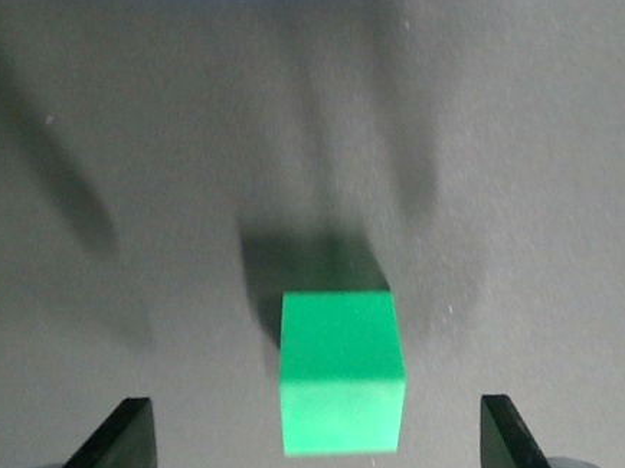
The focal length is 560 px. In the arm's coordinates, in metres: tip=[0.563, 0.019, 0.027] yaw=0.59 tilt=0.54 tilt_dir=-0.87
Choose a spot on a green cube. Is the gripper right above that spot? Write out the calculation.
Green cube: pixel (342, 363)
Where the gripper would land: (319, 433)
Offset right in the picture ≈ 0.008 m
Offset up in the picture ≈ 0.024 m
Picture right, in the arm's axes = (cos(yaw), sin(yaw)) = (cos(0.59), sin(0.59)) = (0.831, 0.556)
Picture up, in the arm's axes = (-sin(yaw), cos(yaw)) = (-0.556, 0.831)
Move = offset right · picture right + offset up · picture up = 0.008 · (0.831, 0.556) + 0.024 · (-0.556, 0.831) = (-0.007, 0.024) m
Goal = tip + move = (0.563, 0.019) + (-0.007, 0.024) = (0.556, 0.043) m
Distance to move = √((-0.007)² + 0.024²) = 0.025 m
Lined up (within 0.02 m)? 0.025 ≥ 0.02, so no
